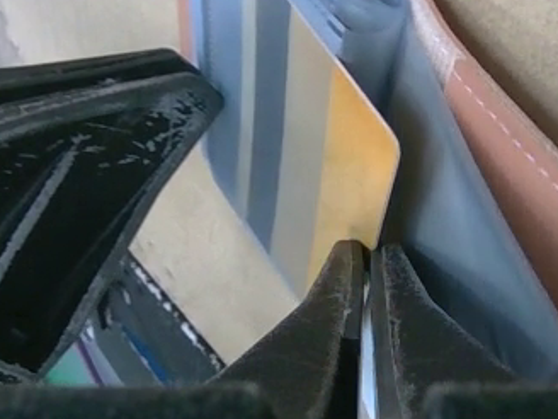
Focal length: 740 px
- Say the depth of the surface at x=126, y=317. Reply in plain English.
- The camera sees the surface at x=126, y=317 at a depth of 420 millimetres.
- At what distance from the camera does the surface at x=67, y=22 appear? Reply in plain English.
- The camera sees the surface at x=67, y=22 at a depth of 336 millimetres.
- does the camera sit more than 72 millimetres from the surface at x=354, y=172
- Yes
